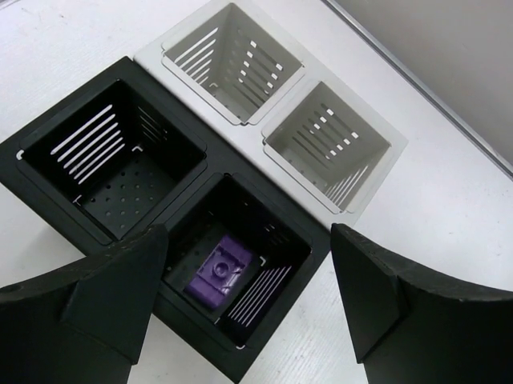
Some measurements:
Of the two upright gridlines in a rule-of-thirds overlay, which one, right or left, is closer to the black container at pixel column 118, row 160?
Left

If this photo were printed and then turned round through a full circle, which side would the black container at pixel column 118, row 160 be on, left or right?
Left

